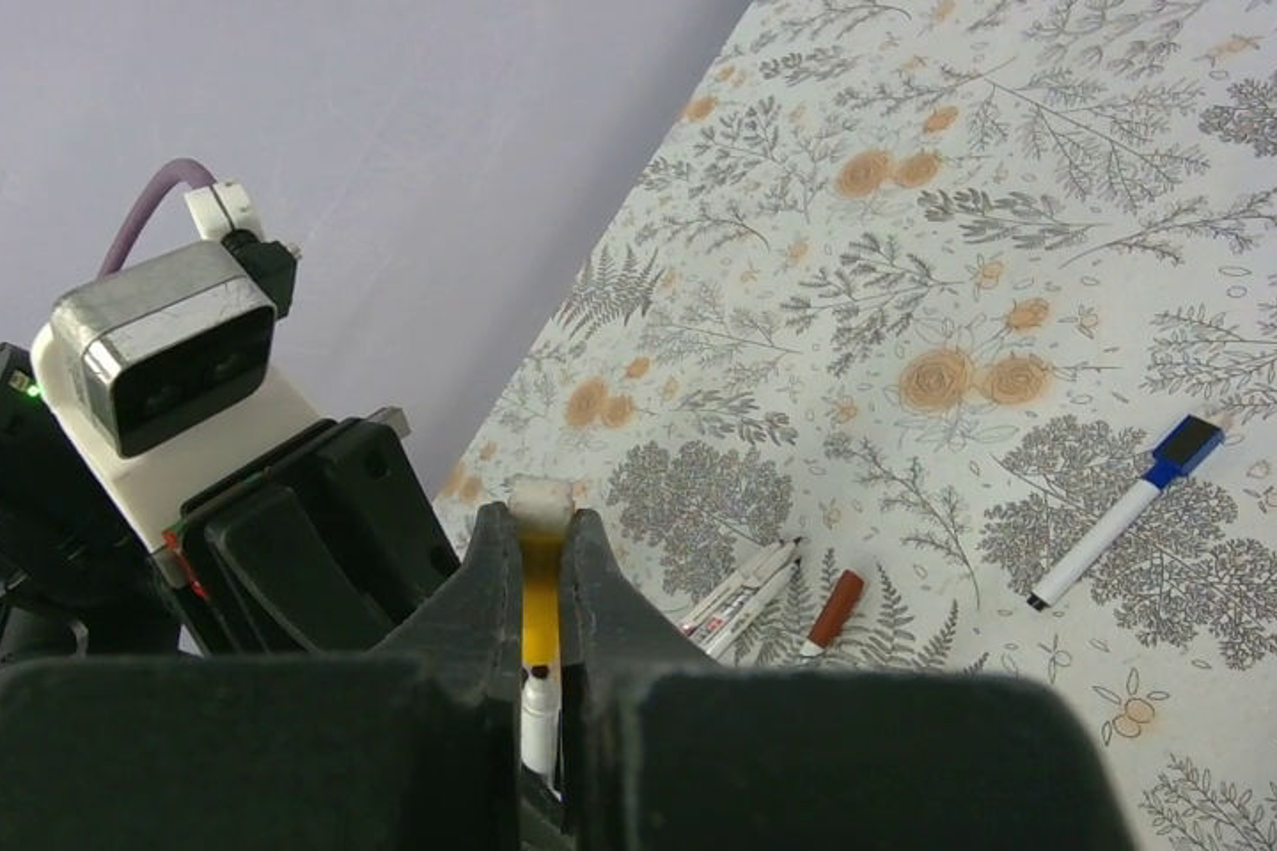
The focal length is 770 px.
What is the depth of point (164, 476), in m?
0.19
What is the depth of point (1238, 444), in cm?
31.5
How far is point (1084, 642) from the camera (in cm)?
32.3
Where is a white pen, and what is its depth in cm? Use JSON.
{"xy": [1194, 438], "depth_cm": 31.8}
